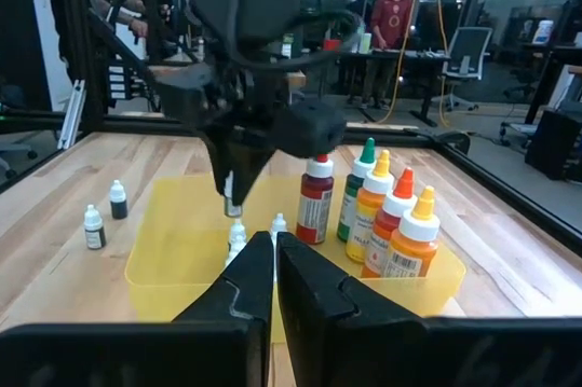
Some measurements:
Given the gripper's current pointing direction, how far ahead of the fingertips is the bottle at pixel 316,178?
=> 0.252 m
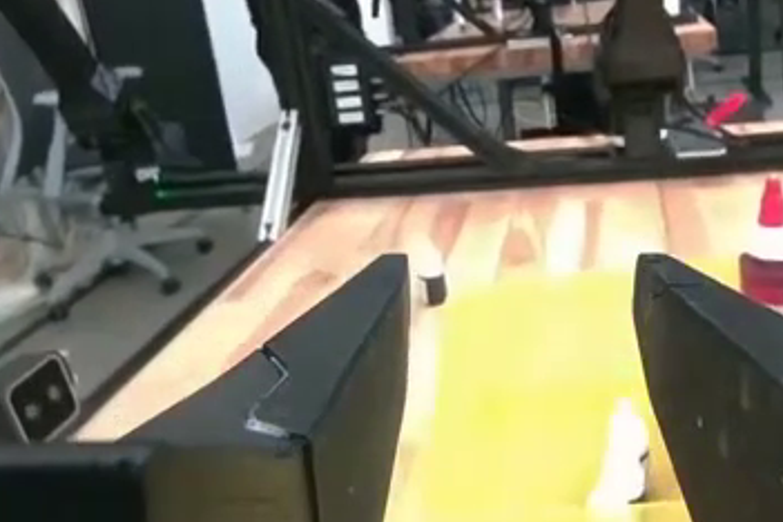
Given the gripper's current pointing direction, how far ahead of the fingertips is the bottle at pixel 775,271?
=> 0.227 m
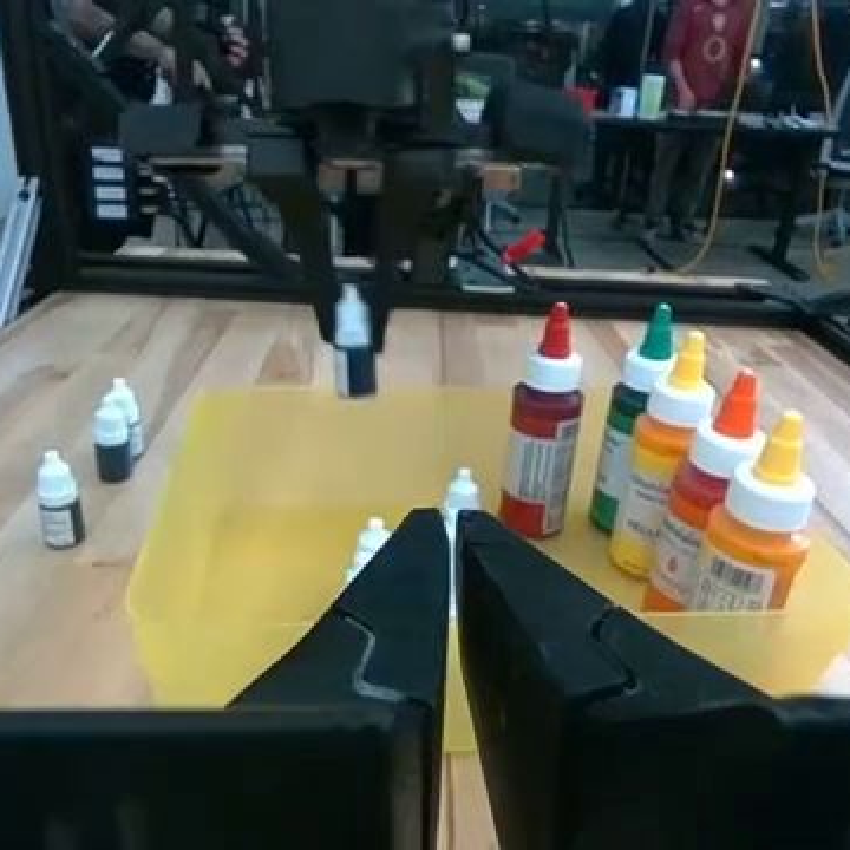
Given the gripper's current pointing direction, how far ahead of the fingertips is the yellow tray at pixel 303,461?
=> 0.279 m
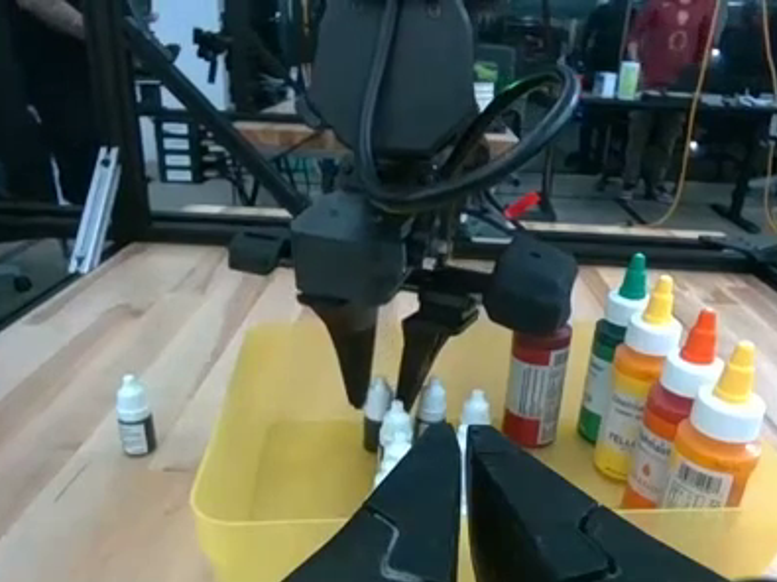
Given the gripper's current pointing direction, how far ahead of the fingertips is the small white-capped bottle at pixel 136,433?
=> 0.234 m
